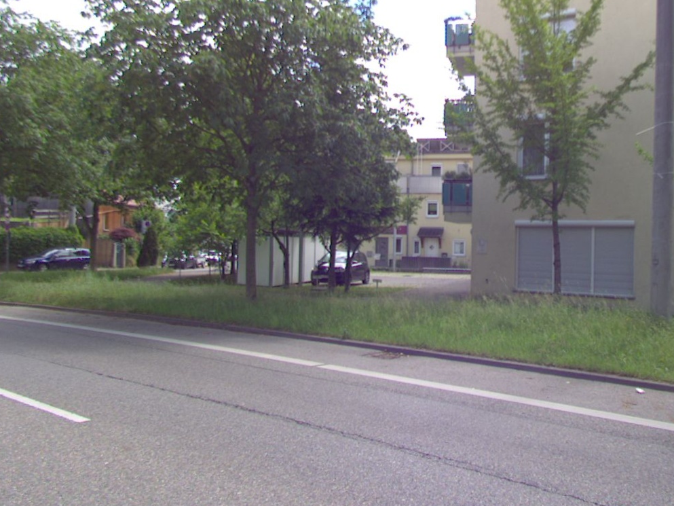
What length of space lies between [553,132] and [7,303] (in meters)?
14.8

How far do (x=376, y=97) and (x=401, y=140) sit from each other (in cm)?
96

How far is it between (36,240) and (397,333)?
37308mm

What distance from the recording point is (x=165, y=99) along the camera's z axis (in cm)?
1464

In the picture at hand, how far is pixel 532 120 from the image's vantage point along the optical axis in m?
15.7

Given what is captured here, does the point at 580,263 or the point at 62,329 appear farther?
the point at 580,263

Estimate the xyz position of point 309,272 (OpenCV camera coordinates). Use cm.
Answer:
(-110, 83, 3024)

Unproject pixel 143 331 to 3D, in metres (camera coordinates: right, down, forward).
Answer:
(-3.47, 1.38, 12.97)

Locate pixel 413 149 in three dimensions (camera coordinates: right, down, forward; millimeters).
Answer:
(1530, -1992, 13236)

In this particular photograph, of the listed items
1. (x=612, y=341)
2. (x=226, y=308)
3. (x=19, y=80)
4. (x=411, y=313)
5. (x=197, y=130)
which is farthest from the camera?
(x=19, y=80)

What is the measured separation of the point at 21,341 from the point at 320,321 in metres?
4.72

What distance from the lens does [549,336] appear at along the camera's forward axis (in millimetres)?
9490

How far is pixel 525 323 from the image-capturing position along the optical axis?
34.7 ft

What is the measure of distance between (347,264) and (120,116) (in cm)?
1167

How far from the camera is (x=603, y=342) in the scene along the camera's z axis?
8.78 m

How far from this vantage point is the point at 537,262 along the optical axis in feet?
63.4

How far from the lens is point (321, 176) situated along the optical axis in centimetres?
1379

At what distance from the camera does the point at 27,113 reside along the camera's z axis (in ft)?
76.6

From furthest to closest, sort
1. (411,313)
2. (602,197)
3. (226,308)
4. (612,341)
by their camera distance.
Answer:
(602,197)
(226,308)
(411,313)
(612,341)

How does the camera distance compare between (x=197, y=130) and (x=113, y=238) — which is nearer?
(x=197, y=130)

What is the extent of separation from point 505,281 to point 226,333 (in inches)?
397

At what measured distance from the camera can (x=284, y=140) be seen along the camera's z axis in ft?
52.6
